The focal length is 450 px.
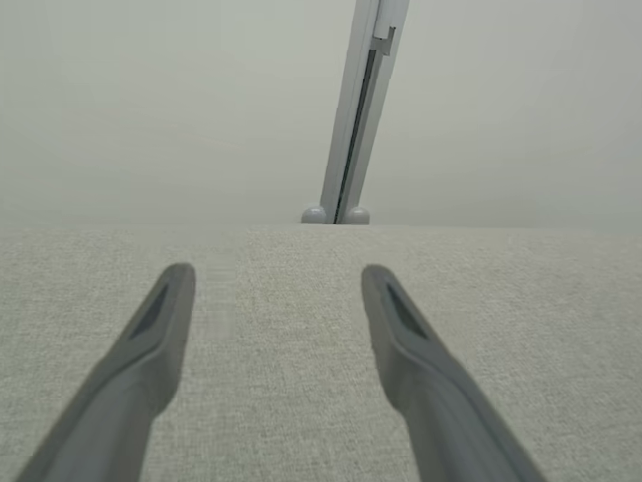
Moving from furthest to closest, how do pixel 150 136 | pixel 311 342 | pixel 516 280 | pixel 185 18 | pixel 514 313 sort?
pixel 150 136 > pixel 185 18 > pixel 516 280 > pixel 514 313 > pixel 311 342

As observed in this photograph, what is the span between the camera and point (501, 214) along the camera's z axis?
2.567ft

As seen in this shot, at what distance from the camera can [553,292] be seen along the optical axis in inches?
12.75

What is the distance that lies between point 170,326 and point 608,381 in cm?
25.7

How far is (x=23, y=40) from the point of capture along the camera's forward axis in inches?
19.15

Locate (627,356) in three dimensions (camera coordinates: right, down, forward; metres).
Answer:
(0.183, 0.069, 0.271)

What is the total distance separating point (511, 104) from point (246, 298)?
1.889 feet

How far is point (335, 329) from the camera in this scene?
0.824ft

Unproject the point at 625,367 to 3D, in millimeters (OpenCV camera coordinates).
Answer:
(175, 73, 261)

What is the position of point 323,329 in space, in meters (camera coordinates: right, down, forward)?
(0.001, 0.050, 0.250)

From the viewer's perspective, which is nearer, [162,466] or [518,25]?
[162,466]

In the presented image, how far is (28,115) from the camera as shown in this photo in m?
0.53

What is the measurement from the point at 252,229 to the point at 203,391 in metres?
0.17

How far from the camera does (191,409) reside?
19.0cm

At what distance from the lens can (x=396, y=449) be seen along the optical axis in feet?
0.62

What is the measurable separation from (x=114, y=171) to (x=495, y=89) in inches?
21.84

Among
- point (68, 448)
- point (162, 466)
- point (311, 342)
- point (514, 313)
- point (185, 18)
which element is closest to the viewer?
point (68, 448)

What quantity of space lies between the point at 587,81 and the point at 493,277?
51.7 cm

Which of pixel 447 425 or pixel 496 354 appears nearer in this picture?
pixel 447 425

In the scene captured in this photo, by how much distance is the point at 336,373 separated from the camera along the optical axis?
0.726 feet

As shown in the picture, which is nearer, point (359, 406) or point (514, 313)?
point (359, 406)

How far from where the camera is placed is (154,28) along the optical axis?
513 mm

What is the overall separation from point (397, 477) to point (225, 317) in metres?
0.12
